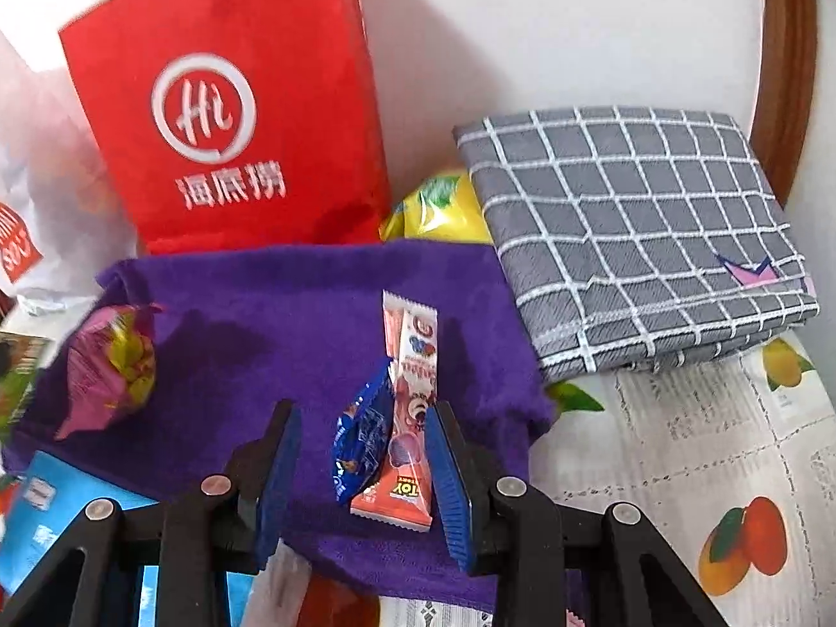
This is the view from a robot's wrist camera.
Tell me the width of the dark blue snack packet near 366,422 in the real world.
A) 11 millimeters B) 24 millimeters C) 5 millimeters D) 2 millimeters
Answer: B)
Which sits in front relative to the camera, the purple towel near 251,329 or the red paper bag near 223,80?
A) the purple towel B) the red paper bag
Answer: B)
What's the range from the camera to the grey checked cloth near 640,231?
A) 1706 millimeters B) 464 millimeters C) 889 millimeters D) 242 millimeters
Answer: D)
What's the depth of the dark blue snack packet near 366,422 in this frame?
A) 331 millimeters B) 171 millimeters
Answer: B)
